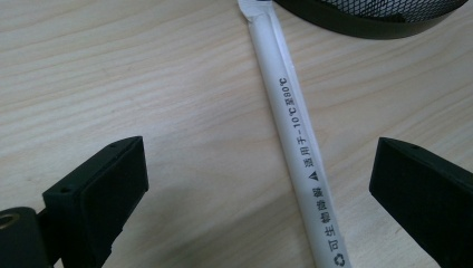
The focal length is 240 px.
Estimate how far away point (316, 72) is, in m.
0.148
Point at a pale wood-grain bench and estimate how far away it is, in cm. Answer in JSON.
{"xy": [113, 67], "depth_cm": 13.5}
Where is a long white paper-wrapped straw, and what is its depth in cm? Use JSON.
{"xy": [296, 139], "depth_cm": 12.0}
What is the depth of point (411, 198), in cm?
7.3
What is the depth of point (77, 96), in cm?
12.6
